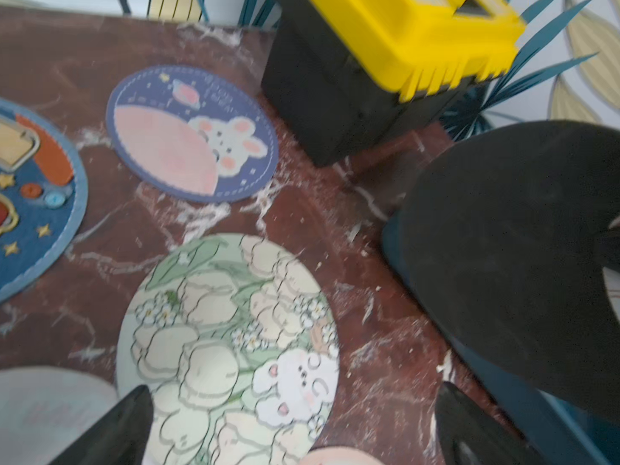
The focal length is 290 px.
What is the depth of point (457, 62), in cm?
29.7
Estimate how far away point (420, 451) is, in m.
0.257
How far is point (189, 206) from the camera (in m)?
0.270
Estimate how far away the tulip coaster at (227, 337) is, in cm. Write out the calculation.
Actual span: about 17.6 cm
Opposite edges: (116, 361), (338, 361)
Apparent span = 338 - 116 = 222 px
Depth = focal length * actual span / apparent span = 290 * 17.6 / 222 = 23.0 cm
